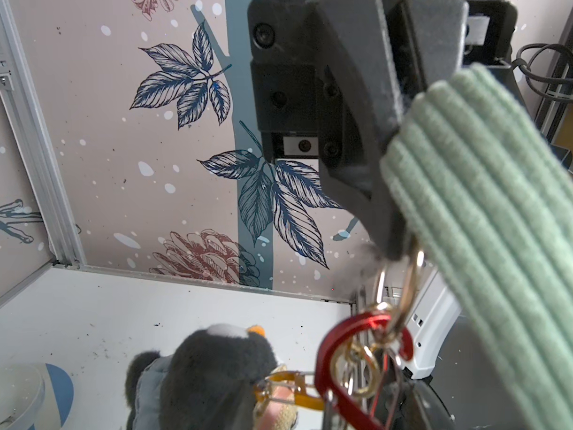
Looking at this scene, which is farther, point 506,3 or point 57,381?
point 57,381

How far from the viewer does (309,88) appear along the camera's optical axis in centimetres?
12.9

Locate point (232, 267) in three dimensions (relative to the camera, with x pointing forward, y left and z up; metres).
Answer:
(0.839, 0.131, -0.126)

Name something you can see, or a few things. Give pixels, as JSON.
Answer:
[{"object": "red carabiner", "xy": [355, 379]}, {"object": "plush toy", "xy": [199, 379]}]

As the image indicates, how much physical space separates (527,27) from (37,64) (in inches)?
35.74

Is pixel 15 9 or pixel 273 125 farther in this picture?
pixel 15 9

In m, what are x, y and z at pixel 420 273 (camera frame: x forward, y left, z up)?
(0.062, -0.028, -0.011)

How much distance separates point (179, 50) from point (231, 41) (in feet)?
0.331

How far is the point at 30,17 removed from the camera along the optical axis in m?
0.651

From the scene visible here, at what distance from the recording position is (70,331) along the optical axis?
67.4 centimetres

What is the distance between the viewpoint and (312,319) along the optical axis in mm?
698

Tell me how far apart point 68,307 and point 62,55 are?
467 mm

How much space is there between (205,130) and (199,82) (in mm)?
87

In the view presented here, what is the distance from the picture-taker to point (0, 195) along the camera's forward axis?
29.97 inches

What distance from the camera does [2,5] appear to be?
25.25 inches

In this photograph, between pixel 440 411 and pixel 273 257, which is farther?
pixel 273 257

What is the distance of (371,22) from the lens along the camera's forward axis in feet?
0.298

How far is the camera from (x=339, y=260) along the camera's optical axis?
772mm
